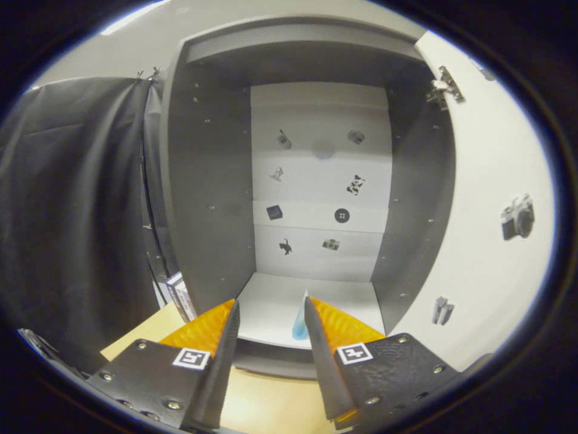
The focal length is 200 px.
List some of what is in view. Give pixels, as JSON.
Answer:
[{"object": "door", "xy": [483, 199]}]

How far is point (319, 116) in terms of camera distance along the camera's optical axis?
0.415 metres

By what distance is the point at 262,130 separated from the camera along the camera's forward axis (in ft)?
1.469

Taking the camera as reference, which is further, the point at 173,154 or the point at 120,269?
the point at 120,269

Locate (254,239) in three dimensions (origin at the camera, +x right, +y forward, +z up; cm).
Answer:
(-9.5, 53.3, -6.9)

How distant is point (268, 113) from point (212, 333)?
50.9 cm

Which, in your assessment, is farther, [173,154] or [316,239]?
[316,239]

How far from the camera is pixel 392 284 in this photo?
349 mm

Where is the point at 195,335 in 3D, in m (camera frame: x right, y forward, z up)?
(-0.050, 0.082, -0.075)

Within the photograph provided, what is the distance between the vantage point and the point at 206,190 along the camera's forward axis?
0.918 ft

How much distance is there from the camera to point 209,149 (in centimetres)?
27.5

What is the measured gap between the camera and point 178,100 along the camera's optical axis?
0.584 ft

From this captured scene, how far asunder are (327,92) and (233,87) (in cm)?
22.8

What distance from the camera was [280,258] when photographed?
543 mm

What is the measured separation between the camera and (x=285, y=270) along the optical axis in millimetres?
549

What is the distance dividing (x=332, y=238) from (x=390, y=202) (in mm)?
180

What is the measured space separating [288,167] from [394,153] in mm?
262

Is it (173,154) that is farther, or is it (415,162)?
(415,162)
